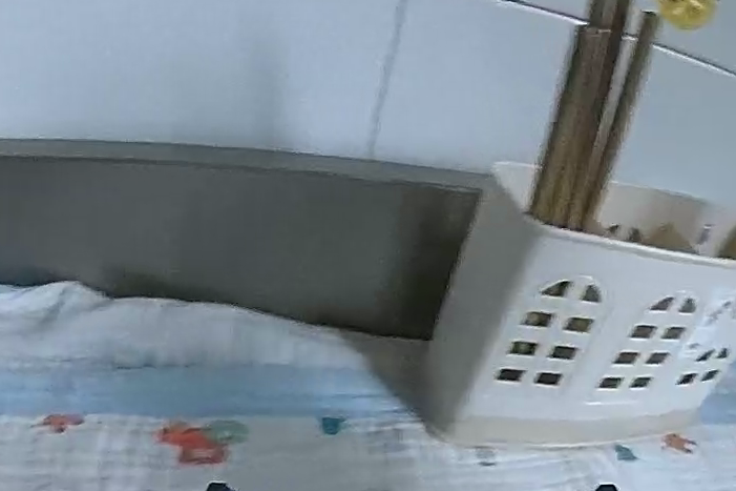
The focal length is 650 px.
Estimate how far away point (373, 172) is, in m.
0.354
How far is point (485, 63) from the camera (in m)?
0.343
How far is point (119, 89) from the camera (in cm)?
30.0
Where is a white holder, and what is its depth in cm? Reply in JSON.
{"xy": [566, 336], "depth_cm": 31.3}
